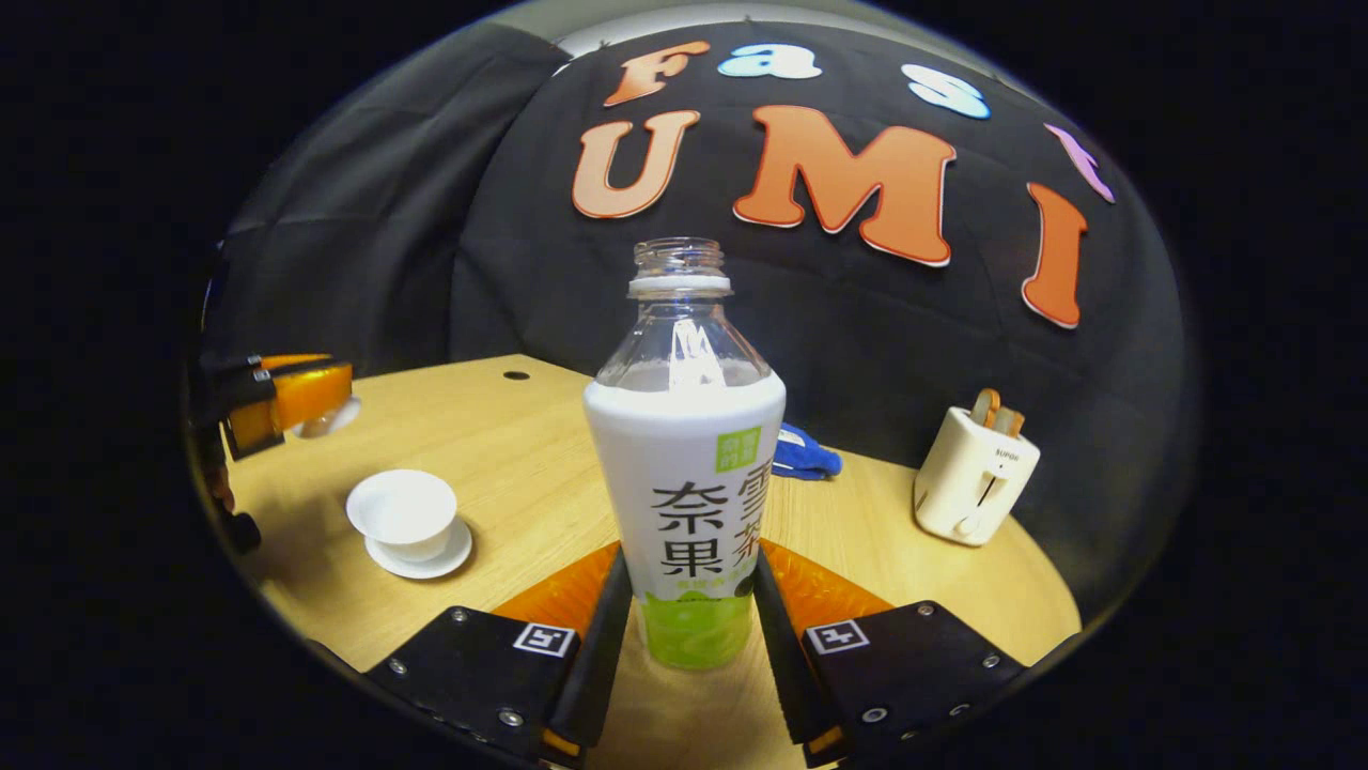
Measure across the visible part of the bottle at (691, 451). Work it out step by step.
Real span: about 5.2 cm
Endpoints: (604, 474), (778, 429)
Span in pixels = sqrt((778 - 604)^2 + (474 - 429)^2) = 180 px
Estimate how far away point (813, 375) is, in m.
0.479
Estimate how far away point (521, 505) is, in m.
0.277
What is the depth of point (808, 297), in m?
0.443
